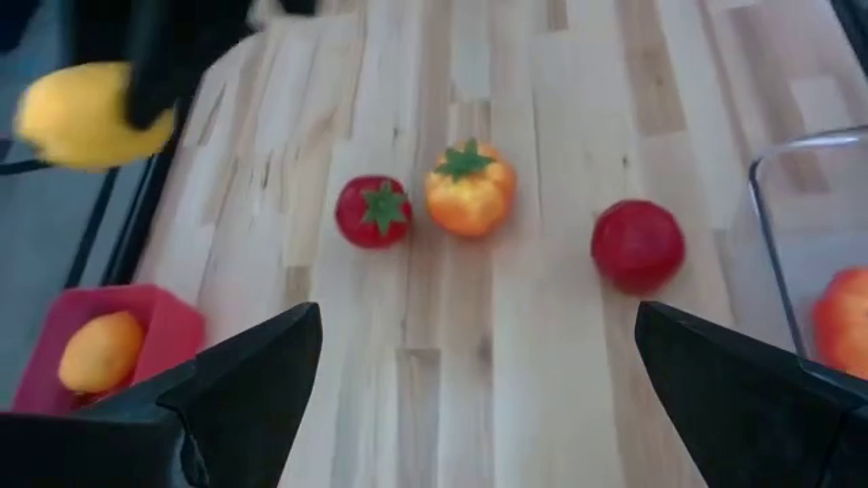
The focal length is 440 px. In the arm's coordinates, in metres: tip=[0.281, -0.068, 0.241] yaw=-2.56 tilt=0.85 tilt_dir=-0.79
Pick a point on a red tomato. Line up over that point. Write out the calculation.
Red tomato: pixel (372, 212)
Going straight down, the gripper lands at: (527, 423)
Gap right in the picture ≈ -0.108 m
Gap up in the picture ≈ 0.161 m
Picture right, in the arm's axes = (cos(yaw), sin(yaw)) = (cos(-2.56), sin(-2.56)) = (-0.836, -0.549)
Picture up, in the arm's axes = (-sin(yaw), cos(yaw)) = (0.549, -0.836)
Move = gap right × picture right + gap up × picture up = -0.108 × (-0.836, -0.549) + 0.161 × (0.549, -0.836) = (0.179, -0.075) m
Target = tip + move = (0.281, -0.068) + (0.179, -0.075) = (0.460, -0.143) m
Distance to move = √(0.179² + (-0.075)²) = 0.194 m
Lined up to begin with (within 0.02 m)? 0.194 ≥ 0.02, so no
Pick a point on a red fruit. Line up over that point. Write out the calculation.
Red fruit: pixel (838, 313)
Going straight down, the gripper lands at: (527, 423)
Gap right in the picture ≈ 0.192 m
Gap up in the picture ≈ 0.050 m
Picture right, in the arm's axes = (cos(yaw), sin(yaw)) = (cos(-2.56), sin(-2.56)) = (-0.836, -0.549)
Picture up, in the arm's axes = (-sin(yaw), cos(yaw)) = (0.549, -0.836)
Move = gap right × picture right + gap up × picture up = 0.192 × (-0.836, -0.549) + 0.050 × (0.549, -0.836) = (-0.133, -0.147) m
Target = tip + move = (0.281, -0.068) + (-0.133, -0.147) = (0.148, -0.215) m
Distance to move = √((-0.133)² + (-0.147)²) = 0.198 m
Lined up to begin with (within 0.02 m)? 0.198 ≥ 0.02, so no
